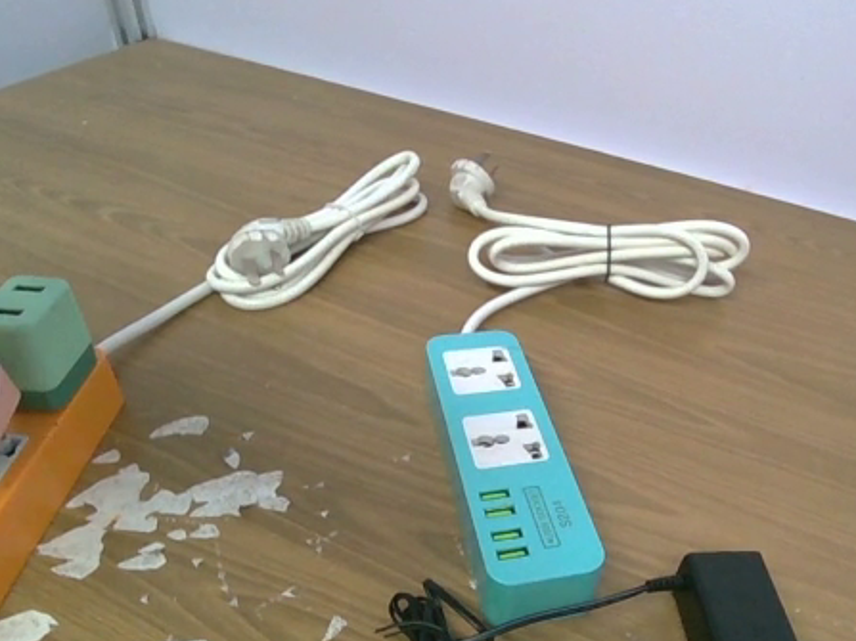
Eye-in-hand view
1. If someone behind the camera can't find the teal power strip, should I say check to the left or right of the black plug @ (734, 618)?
left
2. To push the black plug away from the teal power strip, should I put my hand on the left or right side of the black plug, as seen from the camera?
left
